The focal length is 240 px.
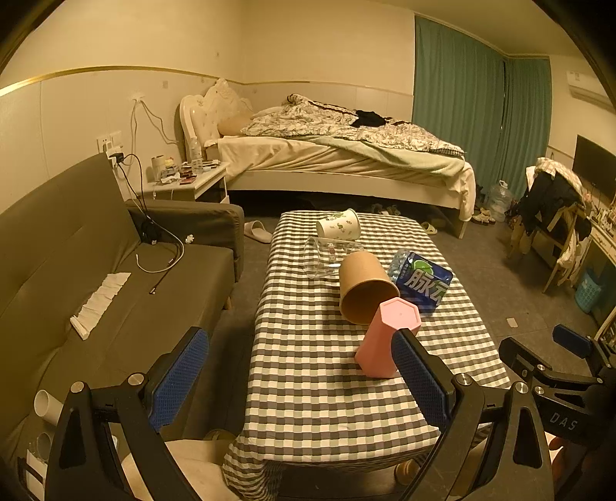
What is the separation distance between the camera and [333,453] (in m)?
0.193

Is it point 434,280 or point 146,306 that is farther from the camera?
point 146,306

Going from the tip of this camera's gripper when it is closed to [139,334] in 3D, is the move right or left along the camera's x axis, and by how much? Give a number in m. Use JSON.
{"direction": "left", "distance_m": 0.443}

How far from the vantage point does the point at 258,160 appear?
143.7 cm

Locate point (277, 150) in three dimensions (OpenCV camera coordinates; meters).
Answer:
(-0.142, -0.732, 1.401)

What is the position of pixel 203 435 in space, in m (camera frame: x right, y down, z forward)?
(-0.310, 0.555, 0.573)

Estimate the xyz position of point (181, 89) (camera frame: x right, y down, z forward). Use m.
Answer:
(-0.815, -1.210, 1.159)

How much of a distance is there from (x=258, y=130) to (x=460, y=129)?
2.798 meters

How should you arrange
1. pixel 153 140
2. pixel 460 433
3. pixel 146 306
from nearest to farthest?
pixel 460 433
pixel 146 306
pixel 153 140

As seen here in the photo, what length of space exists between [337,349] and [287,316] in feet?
0.305

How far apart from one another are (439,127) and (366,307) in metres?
3.267

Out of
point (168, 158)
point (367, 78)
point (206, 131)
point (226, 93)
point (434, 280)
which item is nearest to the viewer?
point (434, 280)

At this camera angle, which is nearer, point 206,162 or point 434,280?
point 434,280

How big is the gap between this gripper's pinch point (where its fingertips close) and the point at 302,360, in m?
0.185

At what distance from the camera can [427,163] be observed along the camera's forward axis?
127.6 centimetres

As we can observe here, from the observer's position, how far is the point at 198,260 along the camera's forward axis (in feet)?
2.630

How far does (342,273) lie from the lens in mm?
357

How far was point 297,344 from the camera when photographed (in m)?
0.314

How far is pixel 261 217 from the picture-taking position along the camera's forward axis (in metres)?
1.729

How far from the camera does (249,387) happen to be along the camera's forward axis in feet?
0.855

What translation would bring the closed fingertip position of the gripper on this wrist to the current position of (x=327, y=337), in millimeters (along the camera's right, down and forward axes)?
(40, 68, 194)

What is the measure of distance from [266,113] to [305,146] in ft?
1.936

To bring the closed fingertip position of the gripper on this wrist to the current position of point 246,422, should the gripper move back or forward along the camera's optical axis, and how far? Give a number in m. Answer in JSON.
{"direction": "forward", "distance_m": 0.092}

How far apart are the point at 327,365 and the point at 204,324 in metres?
0.455

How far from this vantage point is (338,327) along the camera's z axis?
0.338 m

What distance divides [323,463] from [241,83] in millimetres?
3200

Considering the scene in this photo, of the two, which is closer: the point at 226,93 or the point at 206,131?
the point at 206,131
